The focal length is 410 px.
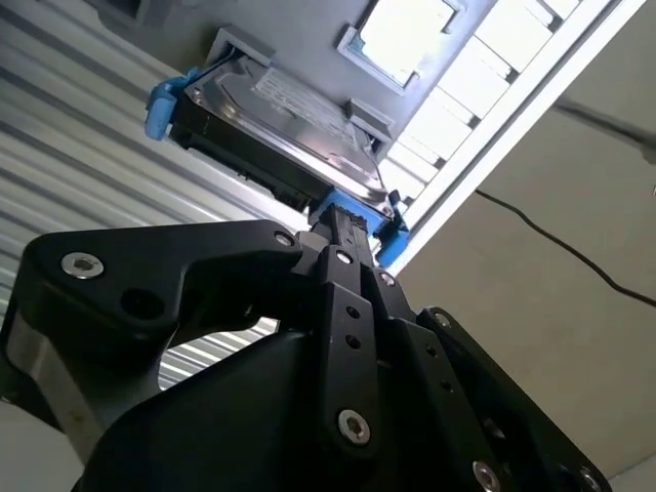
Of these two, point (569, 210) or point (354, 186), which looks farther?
point (569, 210)

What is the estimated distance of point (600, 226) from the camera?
1.018m

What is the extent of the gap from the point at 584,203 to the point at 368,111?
0.908m

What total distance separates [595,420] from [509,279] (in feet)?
3.157

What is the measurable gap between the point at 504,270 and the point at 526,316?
233 millimetres

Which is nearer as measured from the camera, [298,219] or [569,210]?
[298,219]

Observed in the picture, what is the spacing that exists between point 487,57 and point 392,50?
0.074 metres

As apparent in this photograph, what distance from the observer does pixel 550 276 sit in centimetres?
133.2

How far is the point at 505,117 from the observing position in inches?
12.08

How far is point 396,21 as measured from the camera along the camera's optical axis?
0.834 ft

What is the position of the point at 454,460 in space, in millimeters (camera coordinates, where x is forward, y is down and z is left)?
(67, 36, -21)

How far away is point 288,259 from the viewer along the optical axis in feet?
0.356

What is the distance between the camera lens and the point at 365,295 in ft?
0.399

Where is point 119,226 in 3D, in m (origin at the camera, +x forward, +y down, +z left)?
(0.352, -0.016, 0.180)

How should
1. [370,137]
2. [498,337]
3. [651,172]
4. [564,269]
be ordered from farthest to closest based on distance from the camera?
[498,337]
[564,269]
[651,172]
[370,137]

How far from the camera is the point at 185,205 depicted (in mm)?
342

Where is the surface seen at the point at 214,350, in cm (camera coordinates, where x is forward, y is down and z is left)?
(43.6, 11.4, 12.0)

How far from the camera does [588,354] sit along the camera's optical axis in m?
1.517

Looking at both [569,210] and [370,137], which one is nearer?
[370,137]

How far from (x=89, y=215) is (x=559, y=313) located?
150.2 cm

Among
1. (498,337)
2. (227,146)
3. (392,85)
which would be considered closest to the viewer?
(227,146)

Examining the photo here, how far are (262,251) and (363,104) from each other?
0.720 feet

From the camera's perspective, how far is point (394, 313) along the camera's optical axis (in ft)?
0.363
